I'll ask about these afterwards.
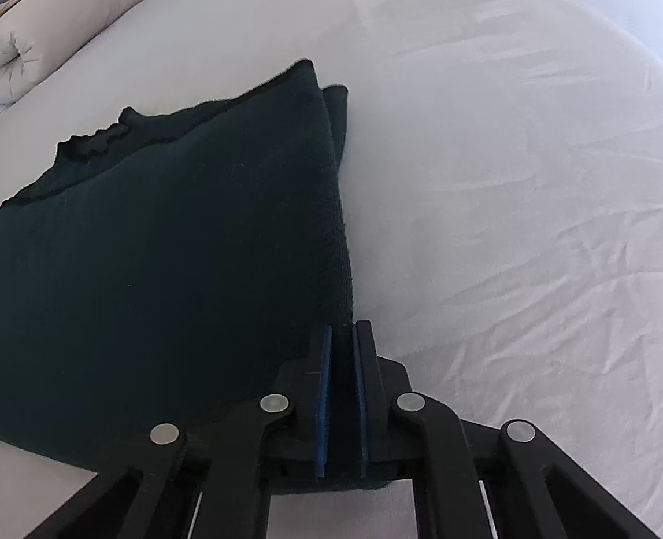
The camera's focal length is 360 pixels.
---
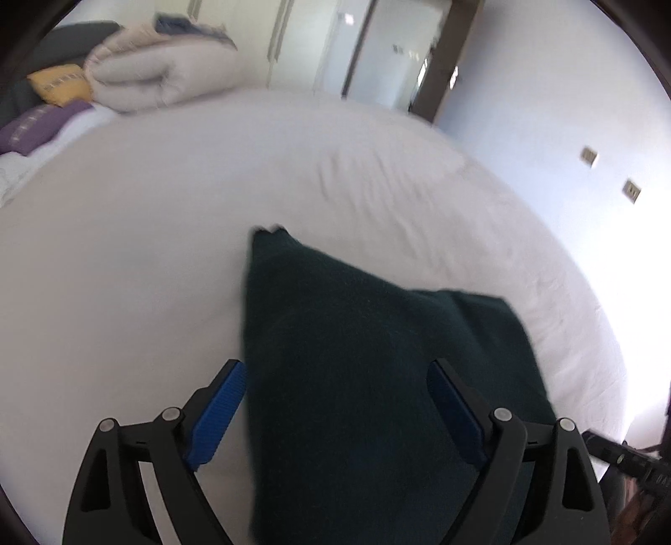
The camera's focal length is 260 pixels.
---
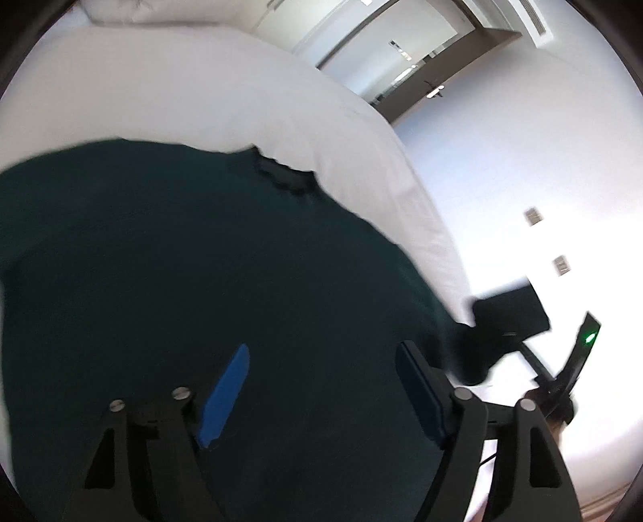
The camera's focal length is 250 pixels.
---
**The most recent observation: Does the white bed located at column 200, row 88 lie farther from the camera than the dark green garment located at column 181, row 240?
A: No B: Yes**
B

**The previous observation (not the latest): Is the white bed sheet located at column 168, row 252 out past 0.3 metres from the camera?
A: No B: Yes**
A

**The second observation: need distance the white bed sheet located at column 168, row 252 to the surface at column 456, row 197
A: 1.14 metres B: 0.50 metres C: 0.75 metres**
B

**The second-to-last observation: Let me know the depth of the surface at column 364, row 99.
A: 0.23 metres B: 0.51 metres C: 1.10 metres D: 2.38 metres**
D

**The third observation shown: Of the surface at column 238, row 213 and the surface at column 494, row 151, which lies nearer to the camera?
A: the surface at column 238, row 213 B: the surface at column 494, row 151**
A

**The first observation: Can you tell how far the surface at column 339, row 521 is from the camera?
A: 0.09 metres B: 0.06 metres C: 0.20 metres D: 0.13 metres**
D

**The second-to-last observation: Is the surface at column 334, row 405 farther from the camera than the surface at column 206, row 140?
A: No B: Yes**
A

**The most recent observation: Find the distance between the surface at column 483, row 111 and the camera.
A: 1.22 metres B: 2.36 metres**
A

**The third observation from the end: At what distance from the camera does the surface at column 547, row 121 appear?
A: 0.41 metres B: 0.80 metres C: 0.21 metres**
C

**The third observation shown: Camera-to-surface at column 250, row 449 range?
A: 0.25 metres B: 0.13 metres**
B

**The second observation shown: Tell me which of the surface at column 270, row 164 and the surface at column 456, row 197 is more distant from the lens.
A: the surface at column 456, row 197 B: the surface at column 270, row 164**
A

